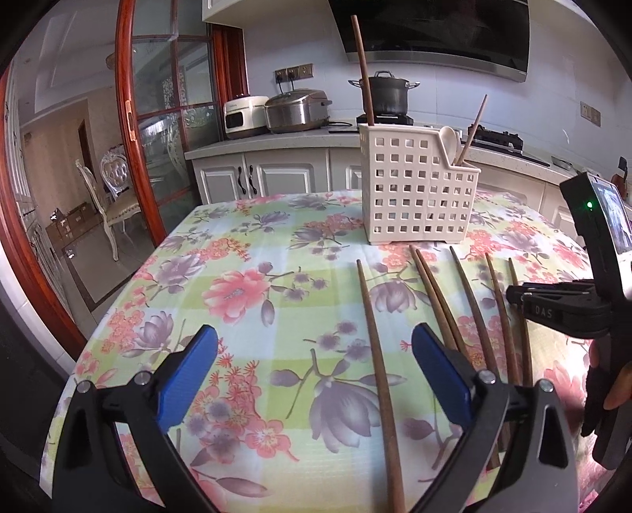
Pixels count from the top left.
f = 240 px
Out of the surface at (342, 165) and the surface at (182, 245), the one further from the camera is the surface at (342, 165).
Out of the surface at (195, 98) and the surface at (441, 311), the one further from the camera is the surface at (195, 98).
Out of the surface at (213, 387) and the surface at (512, 189), the one further from the camera is the surface at (512, 189).
